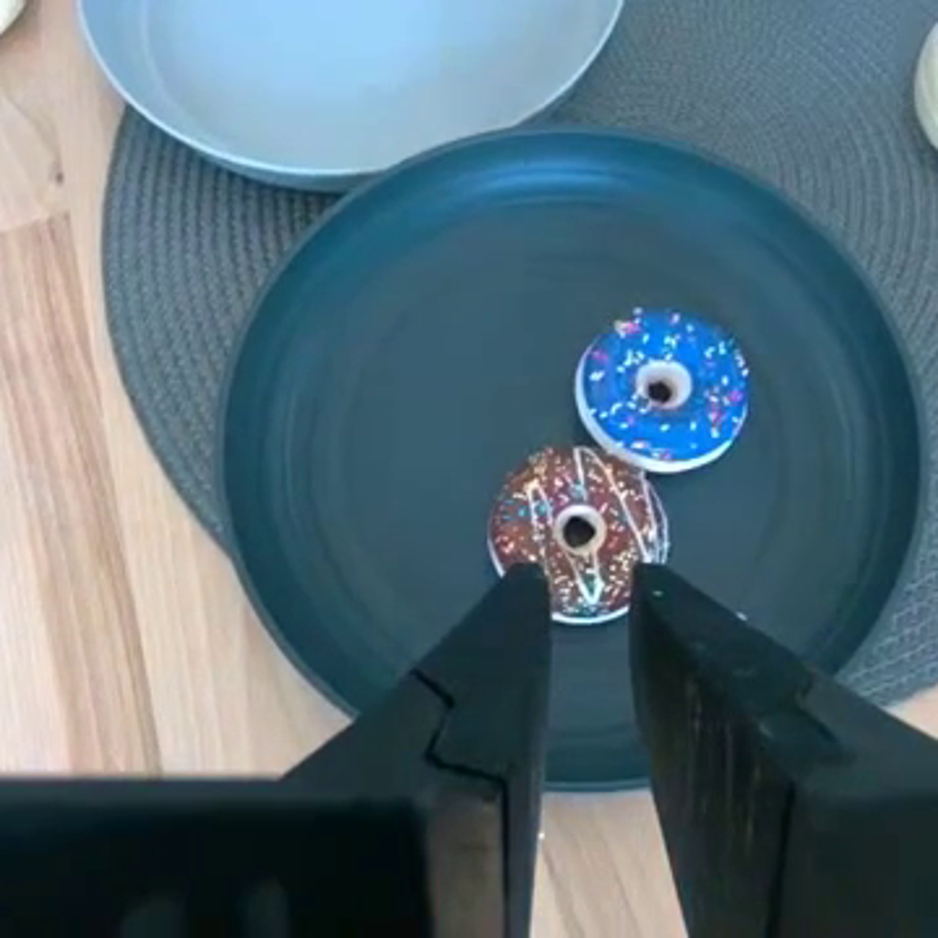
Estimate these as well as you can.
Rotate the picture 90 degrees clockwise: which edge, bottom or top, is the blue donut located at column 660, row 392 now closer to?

bottom

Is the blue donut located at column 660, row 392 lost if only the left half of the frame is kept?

yes

